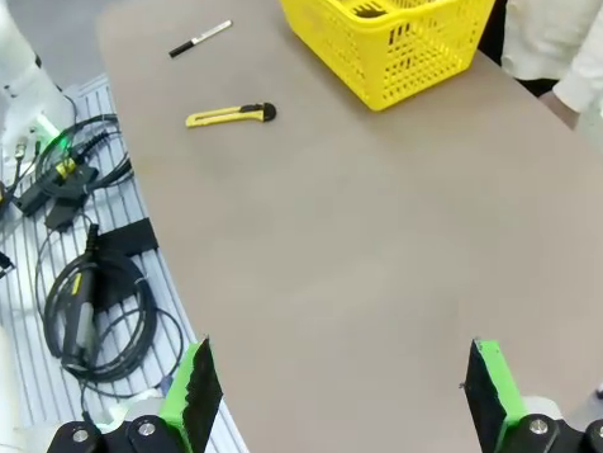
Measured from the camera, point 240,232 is 0.590 metres away.
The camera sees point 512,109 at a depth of 0.624 metres.
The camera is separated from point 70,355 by 0.631 metres.
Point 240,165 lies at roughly 0.648 metres from the camera.
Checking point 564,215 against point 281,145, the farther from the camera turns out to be point 281,145.
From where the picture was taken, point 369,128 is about 0.646 metres away.
